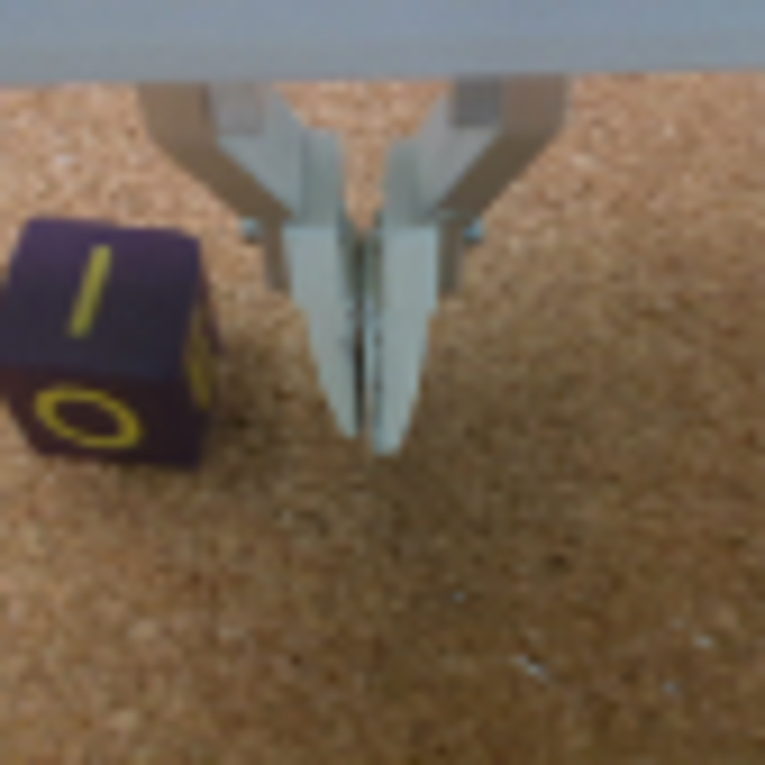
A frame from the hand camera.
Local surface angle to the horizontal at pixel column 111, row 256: 2 degrees
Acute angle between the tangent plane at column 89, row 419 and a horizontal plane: 88 degrees
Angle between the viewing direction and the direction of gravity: 32 degrees
